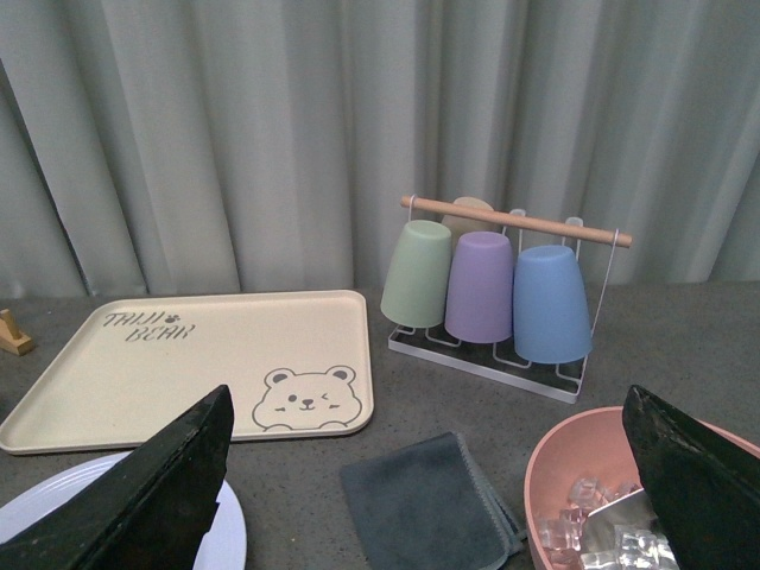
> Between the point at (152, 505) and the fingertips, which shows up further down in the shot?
the point at (152, 505)
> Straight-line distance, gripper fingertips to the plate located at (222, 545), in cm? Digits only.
33.9
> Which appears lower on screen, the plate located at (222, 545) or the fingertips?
the plate located at (222, 545)
